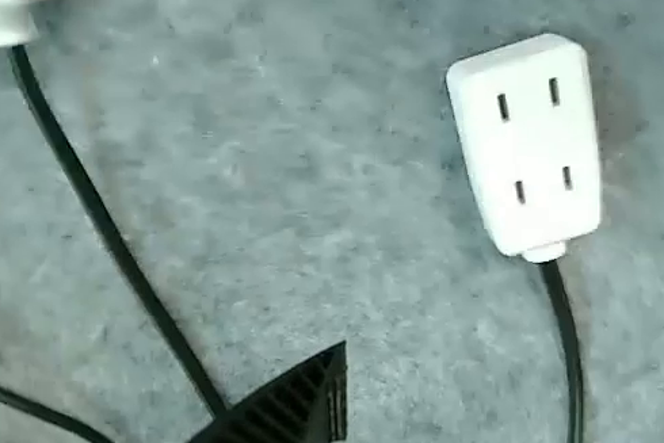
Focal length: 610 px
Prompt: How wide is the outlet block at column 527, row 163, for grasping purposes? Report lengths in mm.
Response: 31

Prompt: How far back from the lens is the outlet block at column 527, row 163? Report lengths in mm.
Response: 148

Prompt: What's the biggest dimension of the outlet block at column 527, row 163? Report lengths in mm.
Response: 50

